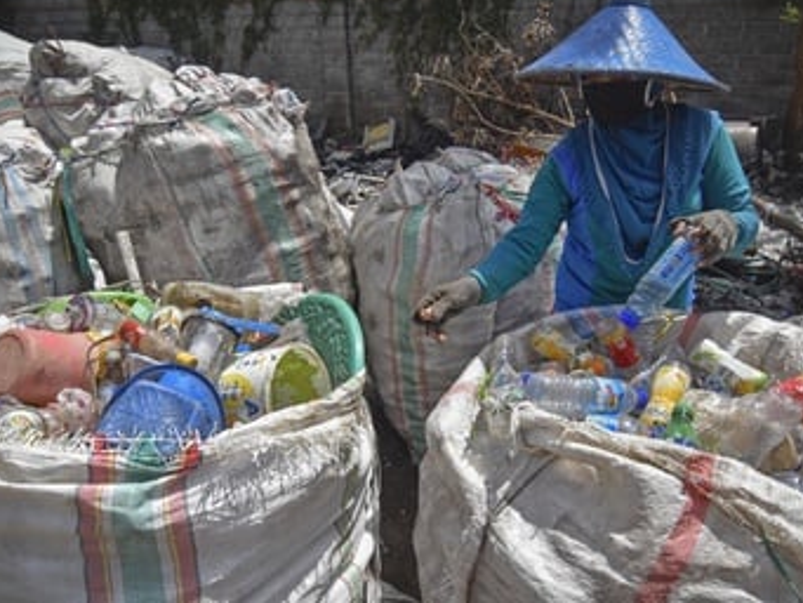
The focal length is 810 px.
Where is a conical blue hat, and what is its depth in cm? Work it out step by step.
Location: (622, 45)
Opposite edges: (516, 74), (726, 85)
Size in pixels = √((726 - 516)² + (85 - 74)²) = 210 px
Real size ≈ 43.8 cm
Distance = focal length · real size / size in pixels = 810 · 43.8 / 210 = 168.9 cm
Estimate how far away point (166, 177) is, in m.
2.174
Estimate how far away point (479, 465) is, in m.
1.313
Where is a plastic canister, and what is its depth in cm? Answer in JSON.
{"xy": [36, 363], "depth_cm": 149.6}
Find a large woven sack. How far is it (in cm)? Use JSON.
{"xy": [130, 502], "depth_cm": 121.9}
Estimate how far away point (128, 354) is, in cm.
160.4
